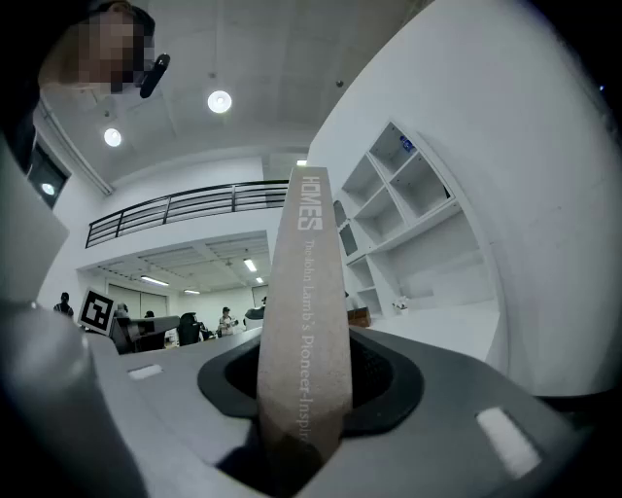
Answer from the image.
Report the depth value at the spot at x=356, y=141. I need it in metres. 1.41
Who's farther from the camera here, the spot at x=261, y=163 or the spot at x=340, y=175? spot at x=261, y=163
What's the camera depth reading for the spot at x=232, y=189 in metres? 2.96
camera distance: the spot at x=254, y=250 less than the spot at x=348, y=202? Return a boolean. false
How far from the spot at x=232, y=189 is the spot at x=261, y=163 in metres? 1.34
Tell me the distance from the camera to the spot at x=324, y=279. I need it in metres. 0.09
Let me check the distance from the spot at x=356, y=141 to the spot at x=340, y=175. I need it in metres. 0.49
